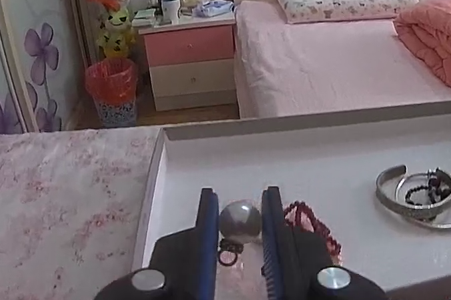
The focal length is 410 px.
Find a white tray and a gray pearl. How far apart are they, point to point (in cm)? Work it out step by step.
White tray: pixel (325, 161), depth ~ 36.2 cm
Gray pearl: pixel (239, 221), depth ~ 11.7 cm
Difference in the image plane ~ 7.9 cm
Depth difference = 36.2 - 11.7 = 24.5 cm
Total distance = sqrt(difference in the image plane**2 + depth difference**2) = sqrt(7.9**2 + 24.5**2) = 25.7 cm
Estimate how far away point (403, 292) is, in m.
0.194
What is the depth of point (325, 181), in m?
0.337
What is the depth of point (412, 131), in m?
0.384
